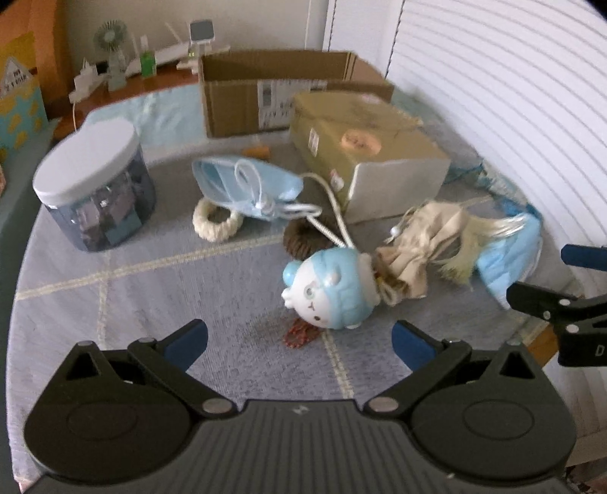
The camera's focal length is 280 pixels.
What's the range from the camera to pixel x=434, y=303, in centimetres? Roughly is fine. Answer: about 18 centimetres
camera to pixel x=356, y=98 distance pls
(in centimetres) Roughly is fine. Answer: about 24 centimetres
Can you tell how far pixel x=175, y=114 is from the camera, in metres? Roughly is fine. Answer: about 0.32 metres
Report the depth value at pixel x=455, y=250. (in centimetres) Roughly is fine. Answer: about 22 centimetres
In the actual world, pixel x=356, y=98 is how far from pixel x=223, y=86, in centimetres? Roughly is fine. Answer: about 13 centimetres
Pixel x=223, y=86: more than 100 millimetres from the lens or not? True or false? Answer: true
